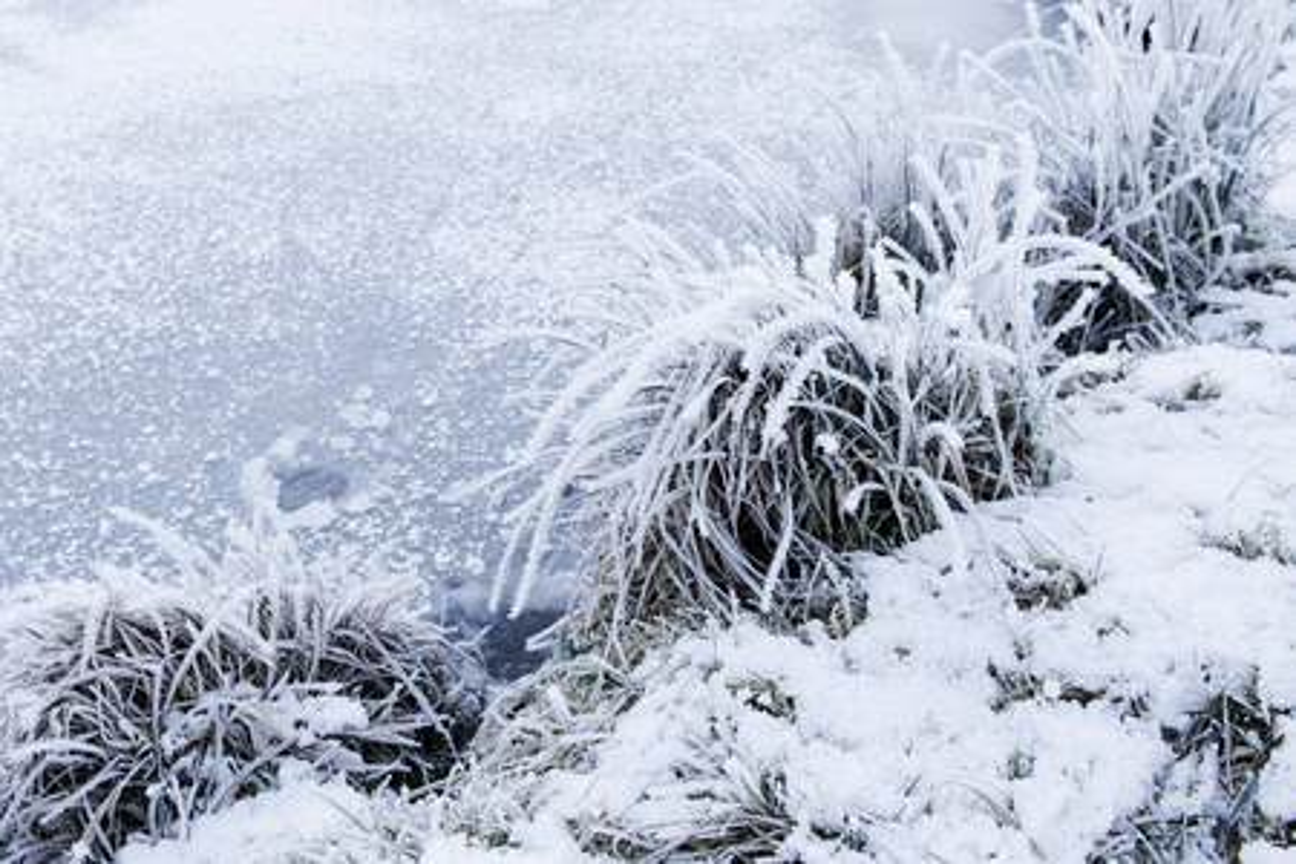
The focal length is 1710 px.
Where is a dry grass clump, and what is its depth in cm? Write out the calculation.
Location: (802, 404)
Opposite edges: (502, 571), (1107, 254)
Size in pixels = √((1107 - 502)² + (571 - 254)²) = 683 px
Real size ≈ 60.0 cm
Depth = focal length · real size / size in pixels = 1710 · 60.0 / 683 = 150.2 cm
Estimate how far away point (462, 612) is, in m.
1.753
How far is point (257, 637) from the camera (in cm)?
148.0
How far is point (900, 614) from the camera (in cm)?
142.4
